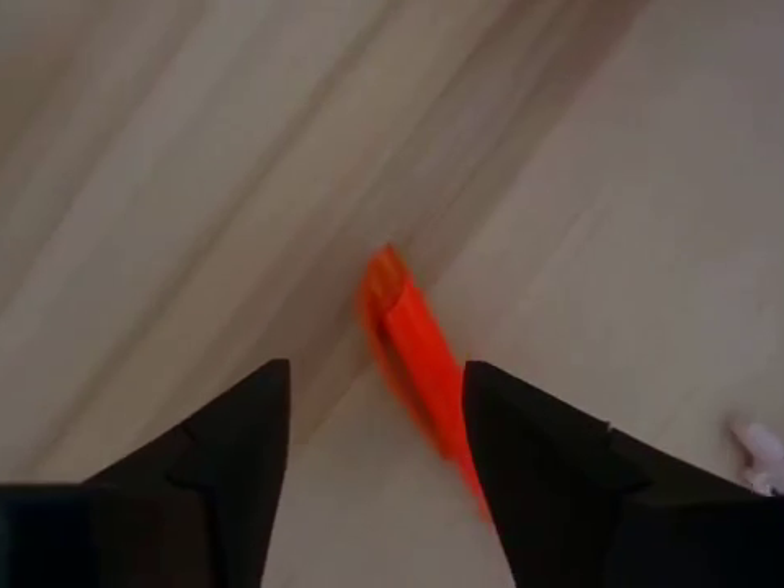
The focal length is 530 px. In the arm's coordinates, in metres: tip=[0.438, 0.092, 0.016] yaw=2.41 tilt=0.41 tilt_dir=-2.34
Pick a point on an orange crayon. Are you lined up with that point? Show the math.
Orange crayon: pixel (420, 368)
Spot straight below the gripper: (378, 381)
Gap right in the image ≈ 0.009 m
Gap up in the image ≈ 0.003 m
Image right, in the arm's axes = (cos(yaw), sin(yaw)) = (cos(2.41), sin(2.41)) = (-0.744, 0.668)
Image up, in the arm's axes = (-sin(yaw), cos(yaw)) = (-0.668, -0.744)
Move = gap right × image right + gap up × image up = 0.009 × (-0.744, 0.668) + 0.003 × (-0.668, -0.744) = (-0.009, 0.004) m
New position = tip + move = (0.438, 0.092) + (-0.009, 0.004) = (0.429, 0.096) m
Distance to move = √((-0.009)² + 0.004²) = 0.010 m
Lined up (within 0.02 m)? 0.010 < 0.02, so yes
